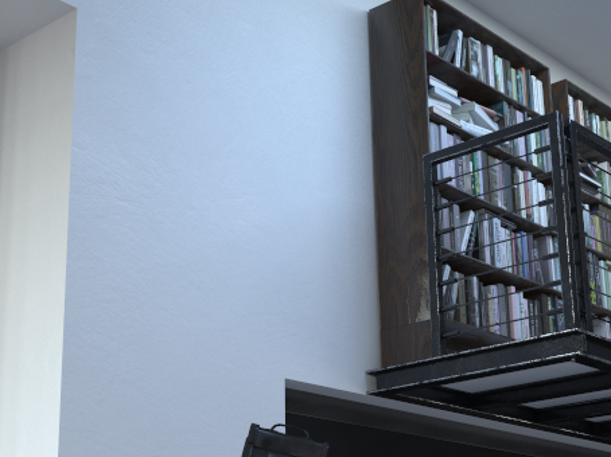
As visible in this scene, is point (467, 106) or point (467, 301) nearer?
point (467, 301)

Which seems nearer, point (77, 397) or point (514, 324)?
point (77, 397)

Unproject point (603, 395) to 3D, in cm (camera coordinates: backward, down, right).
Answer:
(-516, 73, 131)

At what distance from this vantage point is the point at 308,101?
4801mm

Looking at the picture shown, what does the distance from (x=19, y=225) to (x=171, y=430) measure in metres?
0.83

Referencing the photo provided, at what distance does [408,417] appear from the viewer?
196 inches

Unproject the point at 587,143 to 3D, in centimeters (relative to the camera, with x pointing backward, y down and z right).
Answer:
(-455, -33, 108)

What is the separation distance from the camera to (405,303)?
4720 millimetres

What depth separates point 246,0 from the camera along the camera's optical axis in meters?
4.66

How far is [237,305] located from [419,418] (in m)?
1.22

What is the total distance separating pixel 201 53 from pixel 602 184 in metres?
2.52

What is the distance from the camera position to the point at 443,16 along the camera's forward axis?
5.30 meters

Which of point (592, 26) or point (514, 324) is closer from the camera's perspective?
point (514, 324)

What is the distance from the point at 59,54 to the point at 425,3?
1.83 m

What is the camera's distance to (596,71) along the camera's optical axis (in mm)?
6685

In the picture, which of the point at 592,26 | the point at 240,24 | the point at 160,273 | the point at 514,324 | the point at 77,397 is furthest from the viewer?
the point at 592,26

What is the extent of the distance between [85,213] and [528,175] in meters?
2.37

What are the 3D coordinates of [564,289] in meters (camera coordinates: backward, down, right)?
(-4.16, 0.22, 0.91)

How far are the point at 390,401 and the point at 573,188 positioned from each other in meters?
1.14

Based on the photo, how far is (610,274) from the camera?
230 inches

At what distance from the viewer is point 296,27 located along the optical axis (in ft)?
15.9

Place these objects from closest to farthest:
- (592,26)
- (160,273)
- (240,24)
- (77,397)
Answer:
1. (77,397)
2. (160,273)
3. (240,24)
4. (592,26)

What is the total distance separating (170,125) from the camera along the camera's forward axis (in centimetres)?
418
